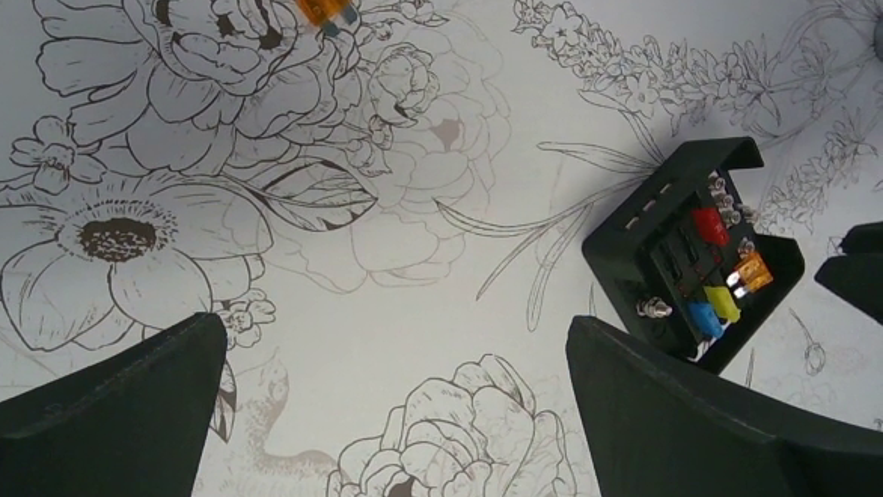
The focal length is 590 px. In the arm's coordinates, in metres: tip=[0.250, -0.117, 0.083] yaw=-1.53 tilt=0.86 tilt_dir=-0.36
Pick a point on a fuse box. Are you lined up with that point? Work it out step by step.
Fuse box: pixel (687, 253)
Going straight down, the gripper lands at: (298, 282)
Error right in the image ≈ 0.175 m
Error up in the image ≈ 0.005 m
Image right, in the arm's axes = (cos(yaw), sin(yaw)) = (cos(-1.53), sin(-1.53)) = (0.041, -0.999)
Image up, in the arm's axes = (-sin(yaw), cos(yaw)) = (0.999, 0.041)
Move = error right * image right + error up * image up = 0.175 * (0.041, -0.999) + 0.005 * (0.999, 0.041) = (0.012, -0.175) m
Target = tip + move = (0.250, -0.117) + (0.012, -0.175) = (0.262, -0.292) m
Length of the move = sqrt(0.012^2 + (-0.175)^2) = 0.175 m
Lined up (within 0.02 m)? 0.175 >= 0.02, so no
